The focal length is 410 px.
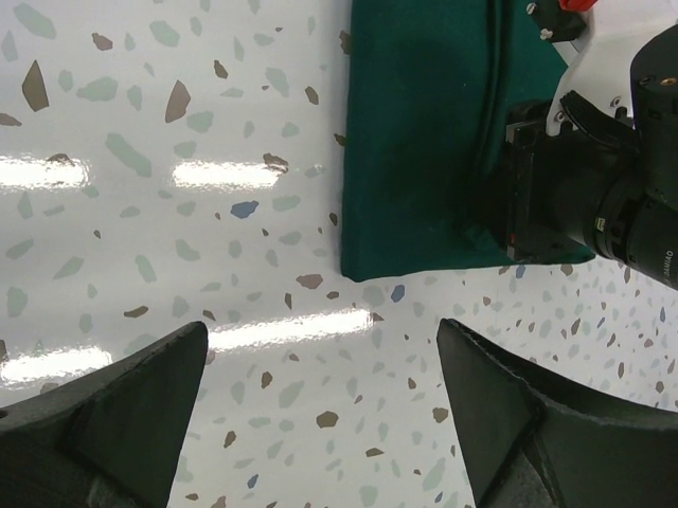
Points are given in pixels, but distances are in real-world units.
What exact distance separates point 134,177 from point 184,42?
91mm

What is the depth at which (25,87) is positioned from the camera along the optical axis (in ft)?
0.74

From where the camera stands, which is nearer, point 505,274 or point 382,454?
point 382,454

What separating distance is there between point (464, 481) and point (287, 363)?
9.21 inches

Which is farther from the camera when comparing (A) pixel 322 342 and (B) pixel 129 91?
(A) pixel 322 342

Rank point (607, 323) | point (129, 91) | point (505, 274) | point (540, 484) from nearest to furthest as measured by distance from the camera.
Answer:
1. point (540, 484)
2. point (129, 91)
3. point (505, 274)
4. point (607, 323)

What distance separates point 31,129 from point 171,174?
0.07 meters

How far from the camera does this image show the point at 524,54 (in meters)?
0.33

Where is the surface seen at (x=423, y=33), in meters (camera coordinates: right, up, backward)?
(0.054, 0.157, -0.287)

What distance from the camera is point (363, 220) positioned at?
0.973ft

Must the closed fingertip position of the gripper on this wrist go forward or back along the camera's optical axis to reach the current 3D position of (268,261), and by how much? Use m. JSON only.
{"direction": "forward", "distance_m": 0.148}

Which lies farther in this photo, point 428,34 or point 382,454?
point 382,454

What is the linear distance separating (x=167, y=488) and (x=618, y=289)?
52.9 cm

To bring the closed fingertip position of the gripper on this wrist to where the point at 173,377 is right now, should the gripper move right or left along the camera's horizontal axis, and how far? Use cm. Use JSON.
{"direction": "left", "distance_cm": 4.1}

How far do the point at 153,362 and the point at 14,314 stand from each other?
0.19m

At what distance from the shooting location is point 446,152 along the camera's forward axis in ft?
1.05

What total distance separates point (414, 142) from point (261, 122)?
111 millimetres

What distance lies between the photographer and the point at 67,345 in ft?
0.81

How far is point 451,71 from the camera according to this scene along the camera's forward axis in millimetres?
303

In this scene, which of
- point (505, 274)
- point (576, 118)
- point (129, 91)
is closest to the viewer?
point (576, 118)

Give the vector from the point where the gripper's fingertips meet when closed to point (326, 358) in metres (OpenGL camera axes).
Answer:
(-0.007, -0.055, -0.176)

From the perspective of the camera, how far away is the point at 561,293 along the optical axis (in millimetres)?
442

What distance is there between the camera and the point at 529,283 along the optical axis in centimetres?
41.7

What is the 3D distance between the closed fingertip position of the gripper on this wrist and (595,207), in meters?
0.16

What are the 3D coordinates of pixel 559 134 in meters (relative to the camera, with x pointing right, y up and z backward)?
(0.121, 0.069, -0.231)

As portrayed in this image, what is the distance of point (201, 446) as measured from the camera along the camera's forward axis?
28.8cm

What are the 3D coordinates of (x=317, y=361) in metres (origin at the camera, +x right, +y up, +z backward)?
(-0.022, -0.081, -0.321)
